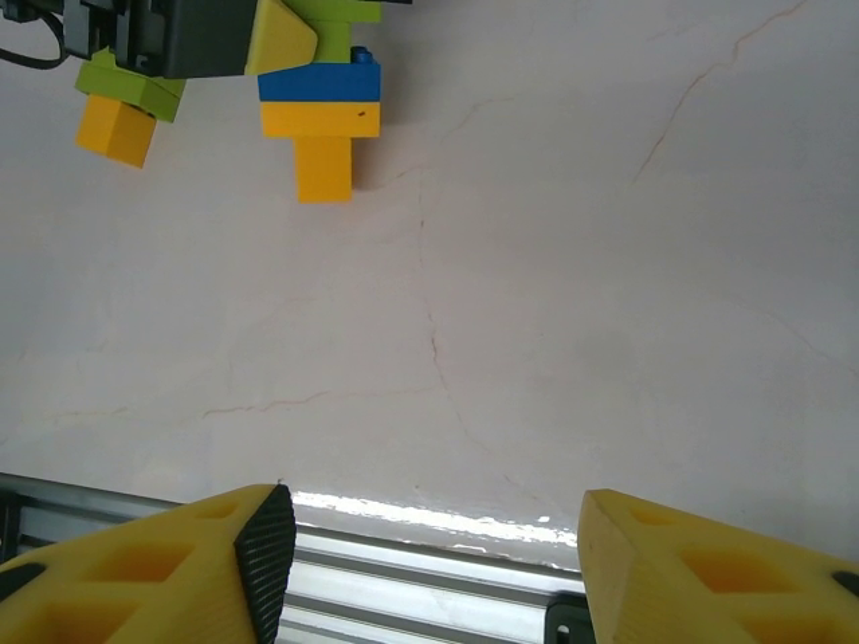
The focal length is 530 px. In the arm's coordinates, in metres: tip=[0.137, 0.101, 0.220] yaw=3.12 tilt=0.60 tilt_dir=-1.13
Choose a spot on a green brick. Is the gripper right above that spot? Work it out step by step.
Green brick: pixel (336, 34)
Spot straight below the gripper: (541, 406)
Gap right in the image ≈ -0.094 m
Gap up in the image ≈ 0.190 m
Image right, in the arm's axes = (cos(yaw), sin(yaw)) = (cos(3.12), sin(3.12)) = (-1.000, 0.022)
Image up, in the arm's axes = (-sin(yaw), cos(yaw)) = (-0.022, -1.000)
Move = gap right · image right + gap up · image up = -0.094 · (-1.000, 0.022) + 0.190 · (-0.022, -1.000) = (0.090, -0.192) m
Target = tip + move = (0.137, 0.101) + (0.090, -0.192) = (0.227, -0.091) m
Length of the move = √(0.090² + (-0.192)²) = 0.212 m
Lined up (within 0.02 m)? 0.212 ≥ 0.02, so no
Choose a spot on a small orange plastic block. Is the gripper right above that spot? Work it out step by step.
Small orange plastic block: pixel (114, 130)
Spot straight below the gripper: (541, 406)
Gap right in the image ≈ -0.290 m
Gap up in the image ≈ 0.183 m
Image right, in the arm's axes = (cos(yaw), sin(yaw)) = (cos(3.12), sin(3.12)) = (-1.000, 0.022)
Image up, in the arm's axes = (-sin(yaw), cos(yaw)) = (-0.022, -1.000)
Move = gap right · image right + gap up · image up = -0.290 · (-1.000, 0.022) + 0.183 · (-0.022, -1.000) = (0.286, -0.189) m
Target = tip + move = (0.137, 0.101) + (0.286, -0.189) = (0.423, -0.088) m
Length of the move = √(0.286² + (-0.189)²) = 0.343 m
Lined up (within 0.02 m)? 0.343 ≥ 0.02, so no
